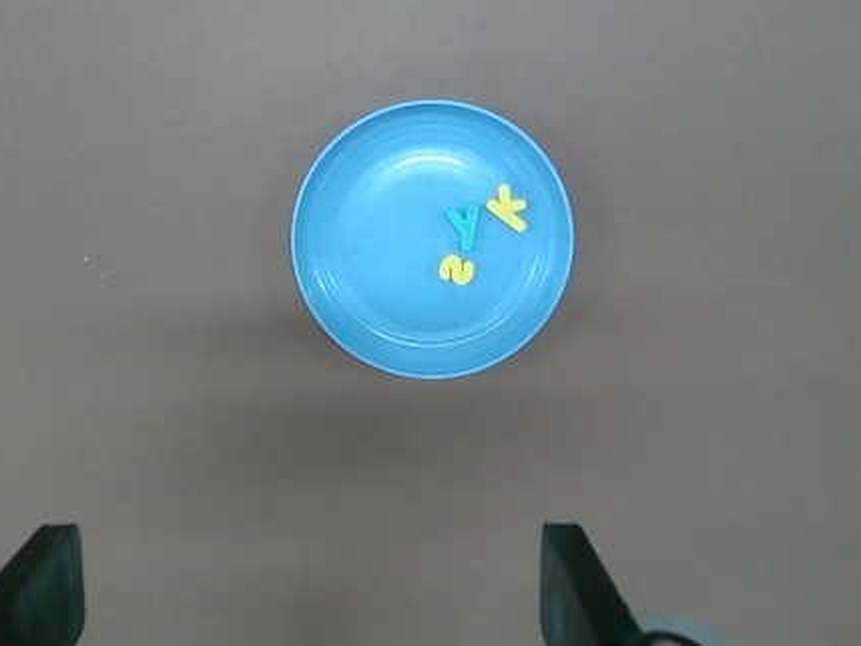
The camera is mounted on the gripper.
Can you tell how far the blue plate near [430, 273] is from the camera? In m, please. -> About 0.566 metres.
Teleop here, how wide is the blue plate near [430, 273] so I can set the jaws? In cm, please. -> About 19.7 centimetres.
